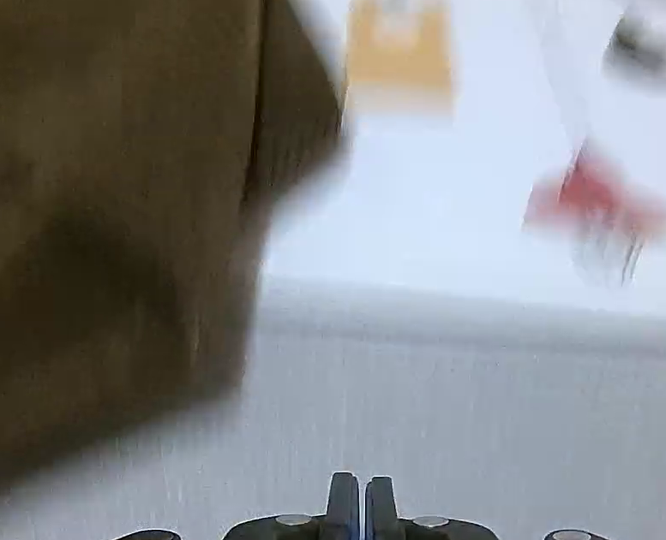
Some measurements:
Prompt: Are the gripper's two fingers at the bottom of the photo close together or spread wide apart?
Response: Close together

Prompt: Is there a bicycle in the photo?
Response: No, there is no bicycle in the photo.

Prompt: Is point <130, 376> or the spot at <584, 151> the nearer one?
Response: Point <130, 376>.

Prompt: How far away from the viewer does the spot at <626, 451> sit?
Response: 0.229 m.

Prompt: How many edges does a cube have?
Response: Twelve edges

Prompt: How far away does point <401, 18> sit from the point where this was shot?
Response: 0.375 m.

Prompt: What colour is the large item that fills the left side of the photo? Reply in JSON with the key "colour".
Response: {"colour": "brown"}

